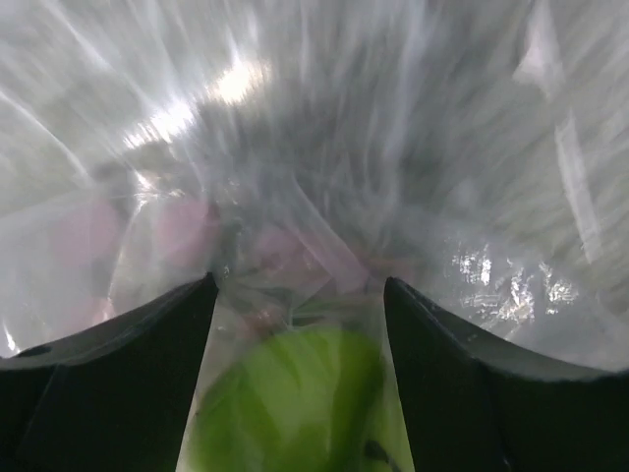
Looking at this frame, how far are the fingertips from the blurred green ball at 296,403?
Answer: The gap from the gripper tips to the blurred green ball at 296,403 is around 1.8 in.
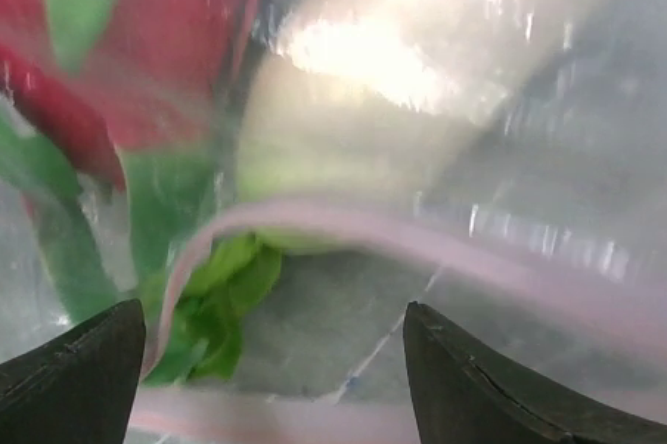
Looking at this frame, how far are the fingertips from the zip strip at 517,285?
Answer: The gap from the gripper tips to the zip strip at 517,285 is around 3.3 in.
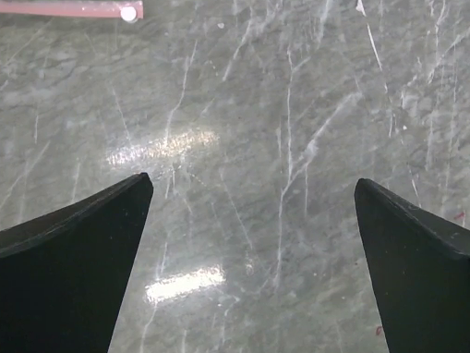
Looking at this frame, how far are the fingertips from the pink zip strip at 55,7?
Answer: The gap from the gripper tips to the pink zip strip at 55,7 is around 13.0 in.
